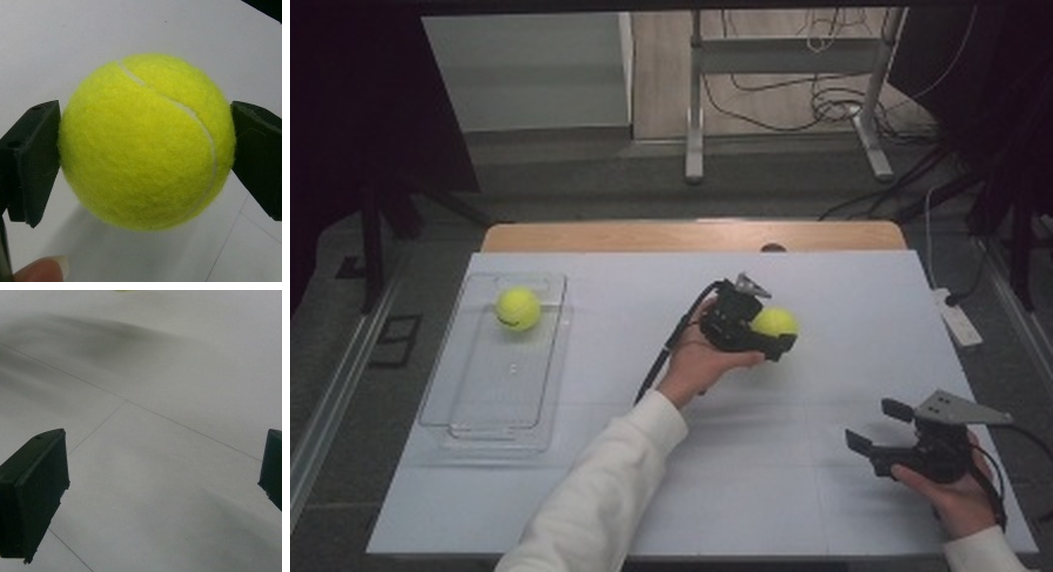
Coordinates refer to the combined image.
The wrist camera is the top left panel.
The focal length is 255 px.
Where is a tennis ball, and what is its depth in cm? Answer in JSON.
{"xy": [146, 141], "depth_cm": 8.1}
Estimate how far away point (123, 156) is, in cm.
8.3
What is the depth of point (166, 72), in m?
0.088
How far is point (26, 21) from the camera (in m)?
0.233
